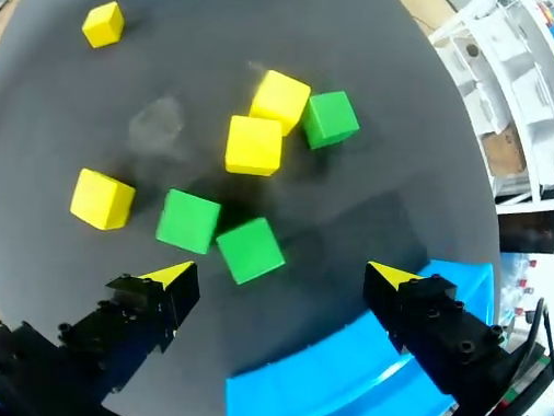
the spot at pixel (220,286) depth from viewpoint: 14.8 centimetres.
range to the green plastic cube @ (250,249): 12.2 centimetres.
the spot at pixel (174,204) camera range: 11.6 centimetres.
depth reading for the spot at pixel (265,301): 15.2 centimetres.
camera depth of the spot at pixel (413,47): 18.2 centimetres.
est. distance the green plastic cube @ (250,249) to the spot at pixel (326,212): 6.5 centimetres.
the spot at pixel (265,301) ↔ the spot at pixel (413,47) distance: 29.6 centimetres.
